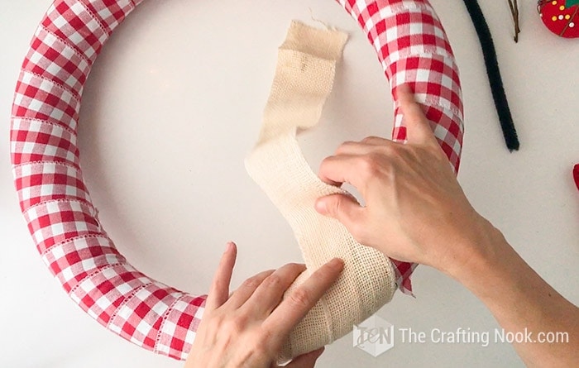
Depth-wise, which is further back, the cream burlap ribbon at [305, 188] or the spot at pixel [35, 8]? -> The spot at pixel [35, 8].
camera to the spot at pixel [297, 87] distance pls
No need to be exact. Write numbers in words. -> Sixty-four centimetres.
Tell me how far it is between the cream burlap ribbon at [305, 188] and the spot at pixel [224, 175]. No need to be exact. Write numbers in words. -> Eleven centimetres.
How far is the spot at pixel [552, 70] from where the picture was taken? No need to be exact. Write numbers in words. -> Sixty-six centimetres.
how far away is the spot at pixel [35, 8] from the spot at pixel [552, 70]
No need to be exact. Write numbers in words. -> Thirty-nine centimetres.
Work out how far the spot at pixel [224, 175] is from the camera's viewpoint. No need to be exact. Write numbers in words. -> Sixty-five centimetres.
